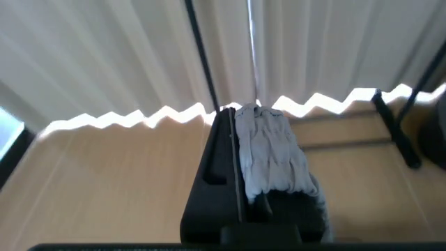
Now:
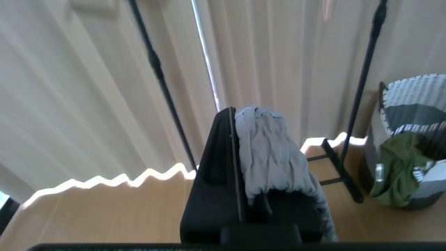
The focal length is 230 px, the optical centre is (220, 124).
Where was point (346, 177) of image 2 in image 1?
[401, 138]
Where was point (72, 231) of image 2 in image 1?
[85, 166]
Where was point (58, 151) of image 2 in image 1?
[67, 80]
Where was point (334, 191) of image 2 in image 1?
[382, 153]
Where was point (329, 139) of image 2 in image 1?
[383, 92]
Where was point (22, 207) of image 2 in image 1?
[38, 137]
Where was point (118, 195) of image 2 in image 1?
[132, 134]
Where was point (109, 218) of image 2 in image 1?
[122, 157]
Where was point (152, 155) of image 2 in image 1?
[170, 93]
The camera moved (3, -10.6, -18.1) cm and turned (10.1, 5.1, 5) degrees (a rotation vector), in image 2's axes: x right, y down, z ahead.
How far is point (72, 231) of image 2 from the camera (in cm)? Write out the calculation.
In image 1: (85, 166)
Lens distortion: small
Without the rotation = (85, 166) rotated by (-10.1, -5.1, -5) degrees = (54, 228)
Shift in x = 54 − 72 = -18 px
Pixels from centre = 54 − 220 = -166 px
Depth = (focal length × move right − pixels from centre × move ahead) ÷ shift = (230 × 3 − (-166) × (-18.1)) ÷ (-18) = (690 − 3004.6) ÷ (-18) = -2314.6 ÷ (-18) = 128.6 cm
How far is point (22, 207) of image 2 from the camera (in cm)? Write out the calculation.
In image 1: (38, 137)
Lens distortion: small
Without the rotation = (38, 137) rotated by (-10.1, -5.1, -5) degrees = (-1, 200)
Shift in x = -1 − 22 = -23 px
Pixels from centre = -1 − 220 = -221 px
Depth = (focal length × move right − pixels from centre × move ahead) ÷ shift = (230 × 3 − (-221) × (-18.1)) ÷ (-23) = (690 − 4000.1) ÷ (-23) = -3310.1 ÷ (-23) = 143.9 cm
